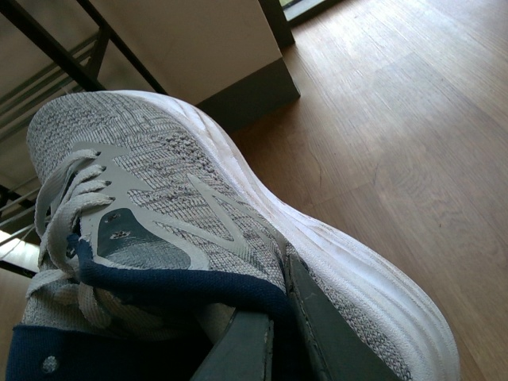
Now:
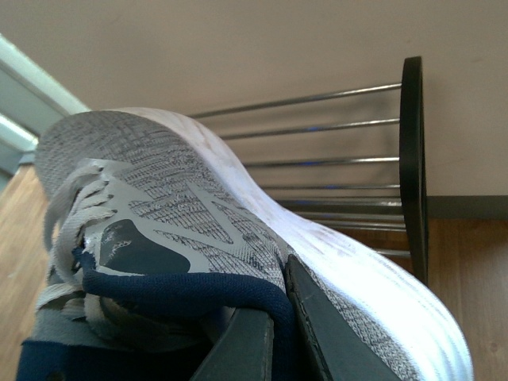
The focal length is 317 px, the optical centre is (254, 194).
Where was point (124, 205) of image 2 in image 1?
moved
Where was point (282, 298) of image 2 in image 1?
on the gripper
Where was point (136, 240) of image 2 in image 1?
on the gripper
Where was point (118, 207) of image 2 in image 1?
moved
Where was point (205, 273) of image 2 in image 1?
on the gripper
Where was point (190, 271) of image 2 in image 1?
on the gripper
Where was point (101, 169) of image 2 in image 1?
moved
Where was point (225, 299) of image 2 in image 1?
on the gripper
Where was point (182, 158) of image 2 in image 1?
moved
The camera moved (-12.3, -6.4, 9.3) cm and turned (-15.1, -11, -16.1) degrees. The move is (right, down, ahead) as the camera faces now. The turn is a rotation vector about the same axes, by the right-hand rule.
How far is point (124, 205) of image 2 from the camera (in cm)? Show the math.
Same point in image 1: it moved, so can't triangulate
Depth ≈ 11.4 cm
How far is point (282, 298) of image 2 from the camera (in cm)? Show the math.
Same point in image 1: it moves with the camera, so can't triangulate
Depth ≈ 7.4 cm
